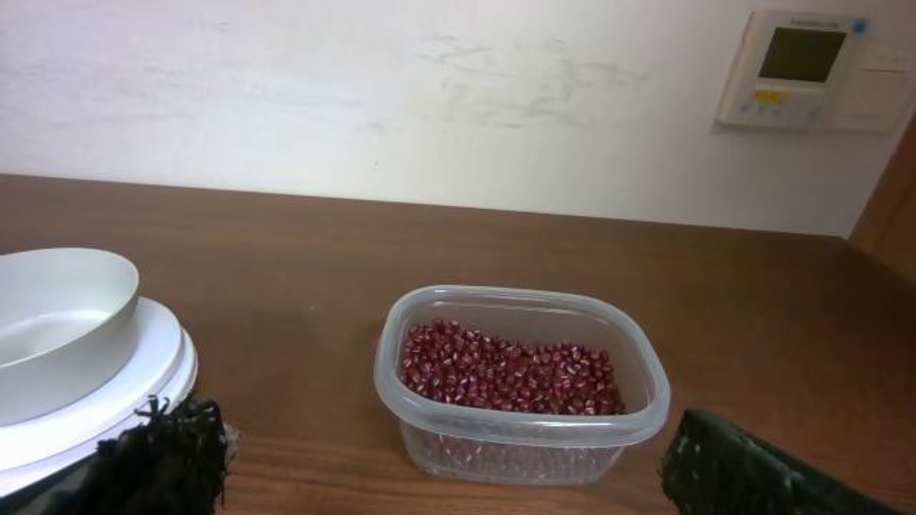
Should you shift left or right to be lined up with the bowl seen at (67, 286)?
Hmm, left.
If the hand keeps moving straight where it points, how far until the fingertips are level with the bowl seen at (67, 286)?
Around 19.3 centimetres forward.
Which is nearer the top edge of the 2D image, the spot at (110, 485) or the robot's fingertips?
The robot's fingertips are nearer the top of the 2D image than the spot at (110, 485).
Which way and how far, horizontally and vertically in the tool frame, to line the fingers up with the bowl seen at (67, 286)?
Shift 25.5 centimetres left and 7.2 centimetres down.
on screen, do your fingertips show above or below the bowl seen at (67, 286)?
The fingertips appear below the bowl seen at (67, 286) in the frame.
